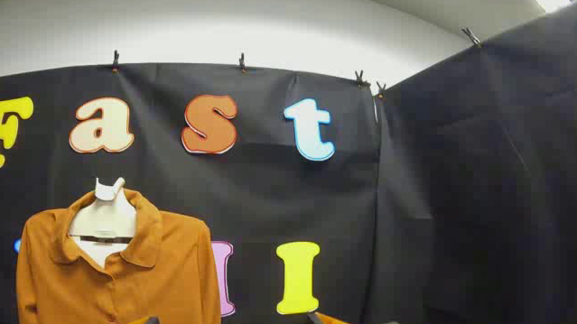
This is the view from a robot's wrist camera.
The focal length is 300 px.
Input: How far away from the viewer does the rust-orange shirt at (118,302) sit? Don't guess: give absent if it isn't shown.
Output: 420 mm, roughly.
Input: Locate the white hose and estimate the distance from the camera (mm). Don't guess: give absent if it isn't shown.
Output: absent
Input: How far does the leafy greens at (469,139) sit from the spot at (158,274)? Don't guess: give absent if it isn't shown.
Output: absent
